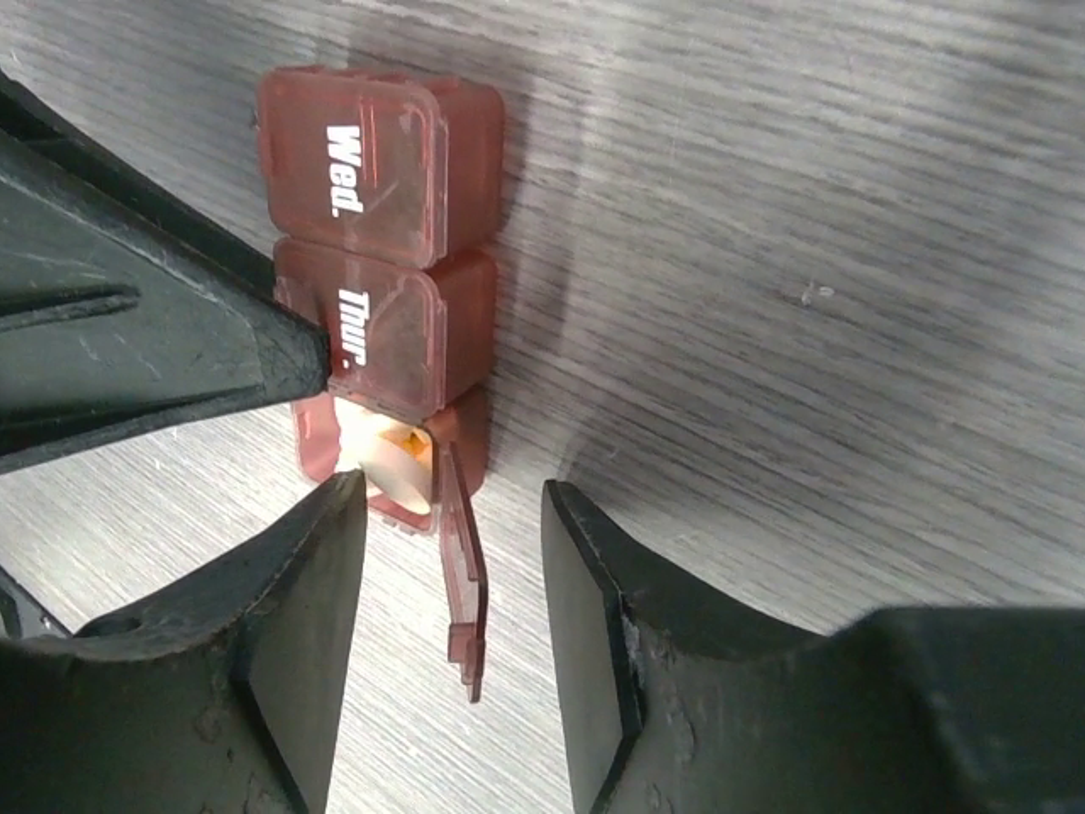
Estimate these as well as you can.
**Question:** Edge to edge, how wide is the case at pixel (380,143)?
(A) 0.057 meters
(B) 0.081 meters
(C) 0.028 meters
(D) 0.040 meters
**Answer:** C

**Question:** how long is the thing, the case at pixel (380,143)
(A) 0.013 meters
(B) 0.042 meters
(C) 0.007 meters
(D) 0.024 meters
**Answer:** B

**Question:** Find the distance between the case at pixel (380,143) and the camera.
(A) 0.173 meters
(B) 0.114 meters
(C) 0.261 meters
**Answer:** B

